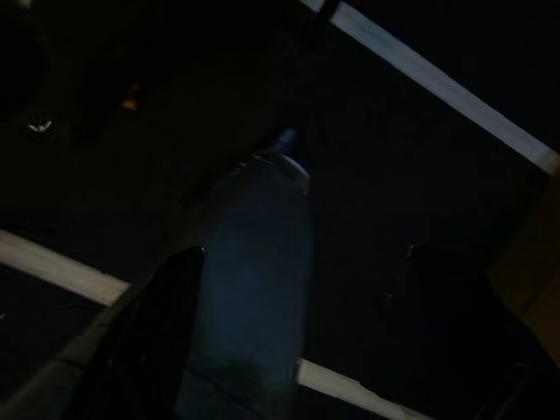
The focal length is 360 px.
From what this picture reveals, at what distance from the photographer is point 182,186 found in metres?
0.565

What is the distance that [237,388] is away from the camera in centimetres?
9.9

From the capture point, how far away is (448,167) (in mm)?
579

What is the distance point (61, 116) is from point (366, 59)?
0.467m

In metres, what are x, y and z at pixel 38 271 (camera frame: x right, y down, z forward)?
(-0.401, 0.107, 0.577)

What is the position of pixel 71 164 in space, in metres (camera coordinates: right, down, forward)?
(-0.324, -0.066, 0.540)

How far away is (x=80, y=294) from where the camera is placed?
1.949 feet

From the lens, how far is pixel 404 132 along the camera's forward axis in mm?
561

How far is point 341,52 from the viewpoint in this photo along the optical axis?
52.7cm

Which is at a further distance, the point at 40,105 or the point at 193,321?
the point at 40,105

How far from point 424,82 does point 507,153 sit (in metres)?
0.191

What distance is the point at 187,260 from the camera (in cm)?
9.6

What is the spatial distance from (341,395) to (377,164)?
44.7 cm

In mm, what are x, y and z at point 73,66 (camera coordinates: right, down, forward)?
(-300, -202, 506)

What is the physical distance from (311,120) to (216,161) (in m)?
0.164

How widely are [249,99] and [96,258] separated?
36.1cm

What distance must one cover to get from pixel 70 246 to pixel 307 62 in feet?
1.568

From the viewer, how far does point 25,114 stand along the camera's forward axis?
519 millimetres

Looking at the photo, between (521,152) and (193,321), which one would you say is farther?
(521,152)

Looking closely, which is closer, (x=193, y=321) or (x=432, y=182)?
(x=193, y=321)

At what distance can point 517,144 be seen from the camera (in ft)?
1.905
